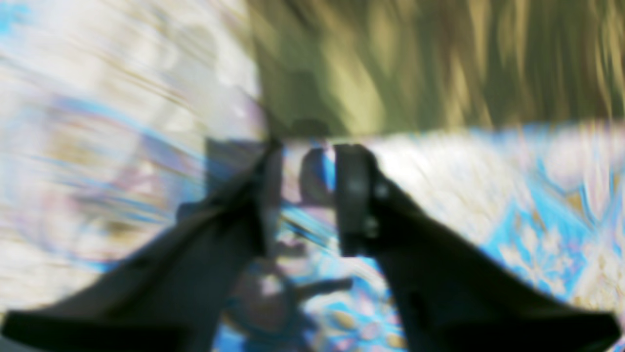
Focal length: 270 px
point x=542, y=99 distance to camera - 15.6 cm
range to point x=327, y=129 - 14.4 cm
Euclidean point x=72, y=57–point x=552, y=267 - 30.4 cm
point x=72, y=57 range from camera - 12.2 cm
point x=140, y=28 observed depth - 12.3 cm
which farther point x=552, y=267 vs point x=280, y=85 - point x=552, y=267
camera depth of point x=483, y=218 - 16.5 cm
